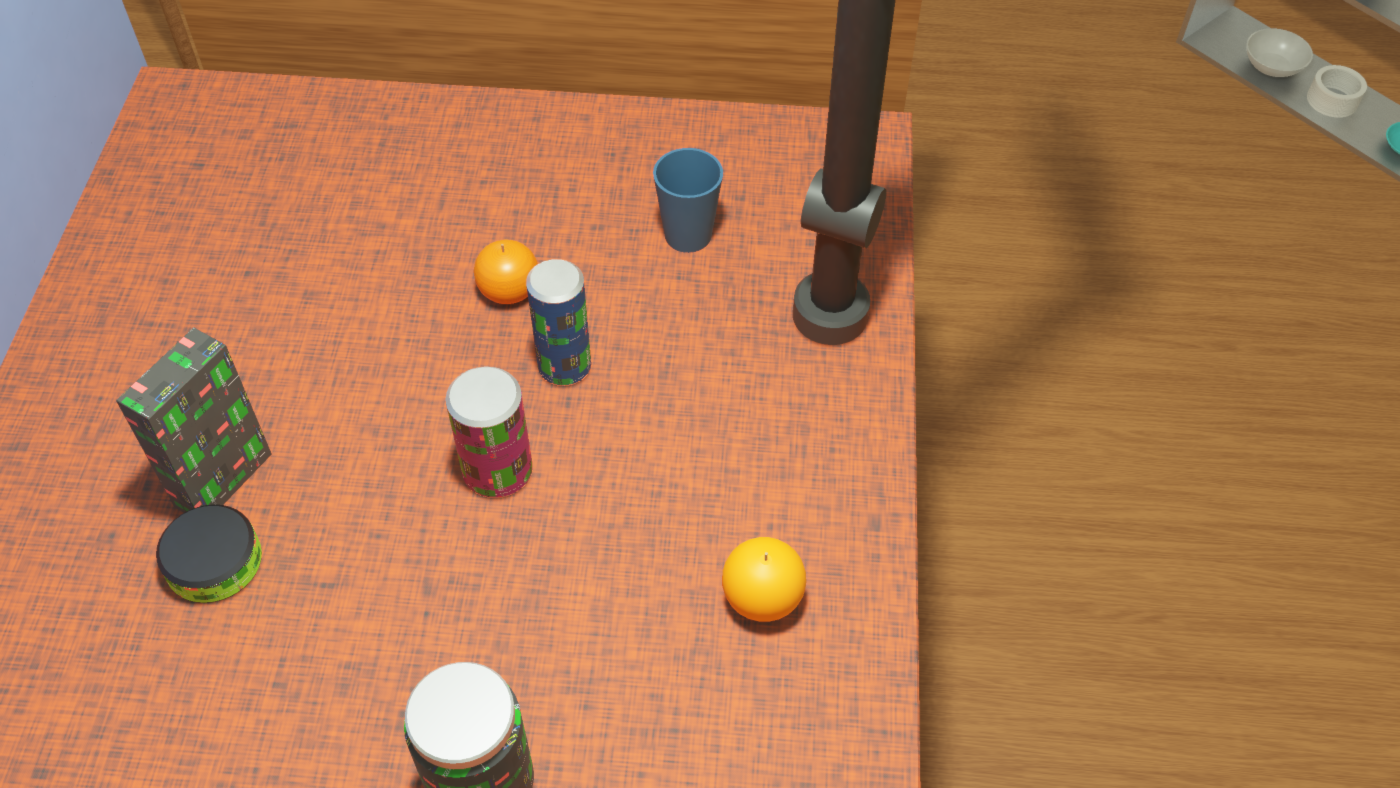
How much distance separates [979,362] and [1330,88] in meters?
1.029

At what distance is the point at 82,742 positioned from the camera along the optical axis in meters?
1.174

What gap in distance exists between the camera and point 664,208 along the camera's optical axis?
4.770 feet

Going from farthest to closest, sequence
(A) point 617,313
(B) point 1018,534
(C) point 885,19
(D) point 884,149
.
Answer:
(B) point 1018,534 → (D) point 884,149 → (A) point 617,313 → (C) point 885,19

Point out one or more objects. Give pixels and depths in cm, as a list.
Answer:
- can (490, 431): 122.9 cm
- box (196, 423): 122.3 cm

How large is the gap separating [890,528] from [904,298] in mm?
279

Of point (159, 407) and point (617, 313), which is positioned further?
point (617, 313)

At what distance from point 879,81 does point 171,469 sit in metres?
0.689

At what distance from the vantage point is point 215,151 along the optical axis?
158.8 cm

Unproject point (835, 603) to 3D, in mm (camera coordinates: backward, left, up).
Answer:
(-1256, -120, -186)

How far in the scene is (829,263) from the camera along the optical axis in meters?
1.354

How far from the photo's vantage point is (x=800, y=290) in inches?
56.16

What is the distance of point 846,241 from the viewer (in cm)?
131.6

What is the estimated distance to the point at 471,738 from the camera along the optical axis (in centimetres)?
103.2

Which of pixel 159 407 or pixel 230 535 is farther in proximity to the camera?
pixel 230 535

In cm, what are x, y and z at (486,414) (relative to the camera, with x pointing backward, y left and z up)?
(-122.6, 18.4, -1.8)

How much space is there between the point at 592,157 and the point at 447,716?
2.438ft

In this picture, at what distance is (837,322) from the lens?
140.2 cm
